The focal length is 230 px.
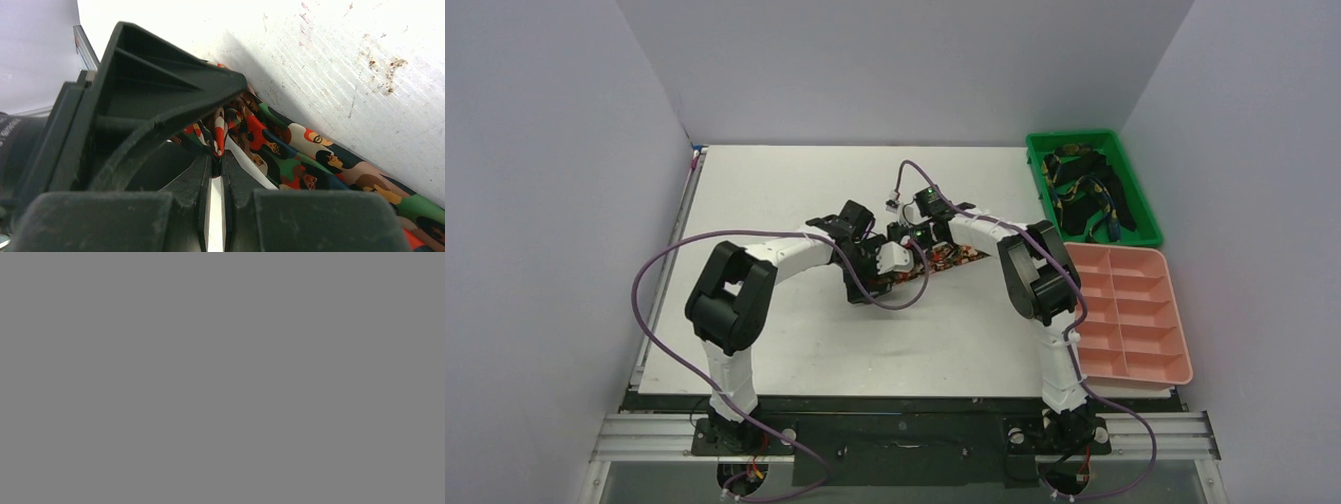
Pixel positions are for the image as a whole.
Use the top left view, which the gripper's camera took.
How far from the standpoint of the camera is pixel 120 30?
0.108 m

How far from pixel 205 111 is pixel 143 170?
0.092 meters

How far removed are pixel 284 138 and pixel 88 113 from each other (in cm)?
10.3

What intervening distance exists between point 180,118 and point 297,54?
0.071m

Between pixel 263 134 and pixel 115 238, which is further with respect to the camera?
pixel 263 134

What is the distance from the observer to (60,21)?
54.7 cm

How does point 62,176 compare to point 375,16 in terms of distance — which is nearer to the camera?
point 62,176

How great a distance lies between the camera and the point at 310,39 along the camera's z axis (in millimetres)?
113

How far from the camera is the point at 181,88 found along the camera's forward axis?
119 mm

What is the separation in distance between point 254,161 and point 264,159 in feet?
0.035

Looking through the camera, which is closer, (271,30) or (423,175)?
(423,175)

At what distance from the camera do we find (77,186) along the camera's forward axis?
0.066 m

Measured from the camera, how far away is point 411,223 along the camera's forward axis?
95 millimetres

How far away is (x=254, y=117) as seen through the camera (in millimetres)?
150

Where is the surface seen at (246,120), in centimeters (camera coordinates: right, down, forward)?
(1.7, -0.4, 15.5)

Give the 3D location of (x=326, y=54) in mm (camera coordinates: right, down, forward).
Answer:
(51, -34, 109)

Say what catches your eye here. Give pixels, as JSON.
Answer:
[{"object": "tie", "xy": [294, 152]}]

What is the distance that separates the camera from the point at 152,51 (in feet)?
0.413
